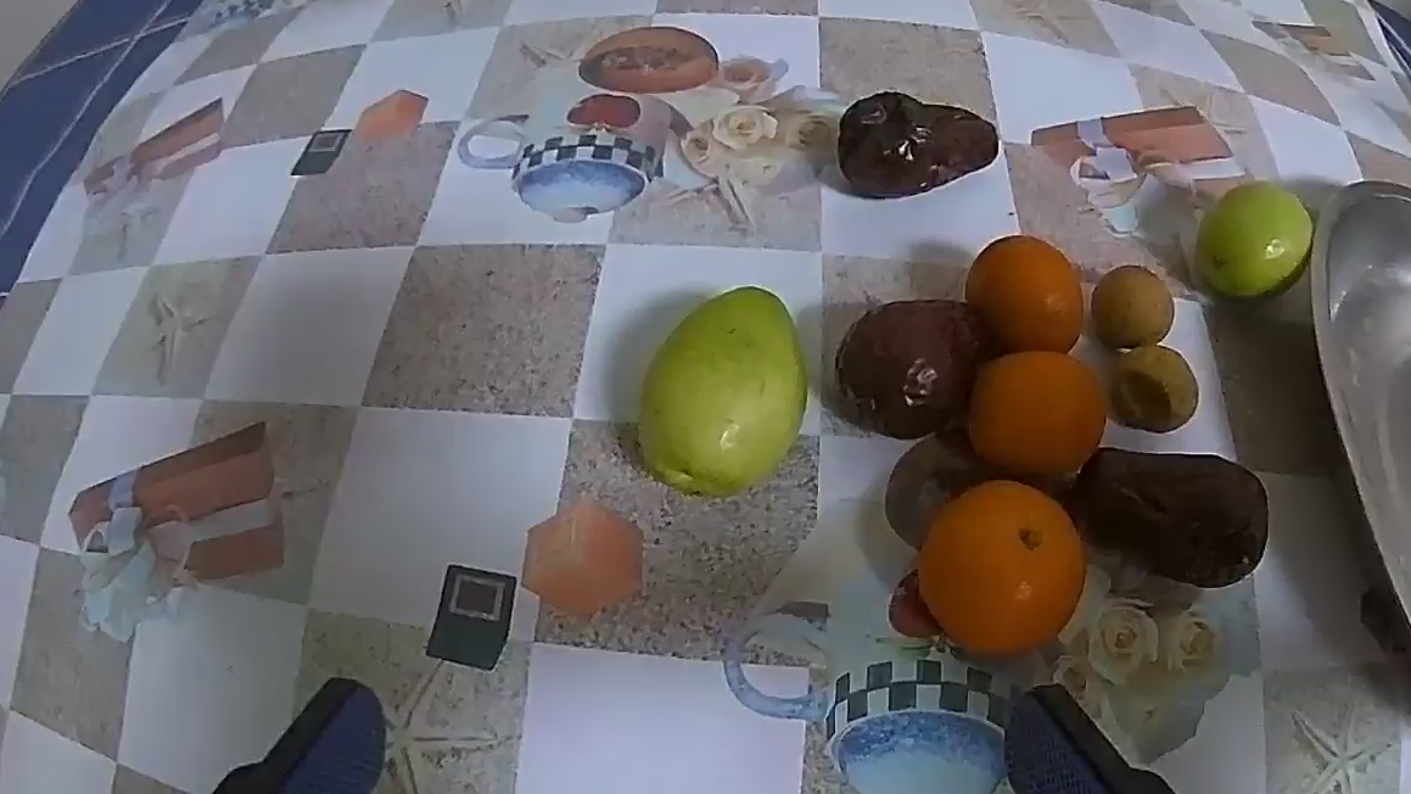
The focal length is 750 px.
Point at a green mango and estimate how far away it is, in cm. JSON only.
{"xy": [726, 380], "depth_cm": 16.4}
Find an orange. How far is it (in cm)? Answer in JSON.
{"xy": [1003, 566], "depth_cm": 14.6}
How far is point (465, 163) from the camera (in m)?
0.24
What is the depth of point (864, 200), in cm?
22.6
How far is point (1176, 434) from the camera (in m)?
0.19
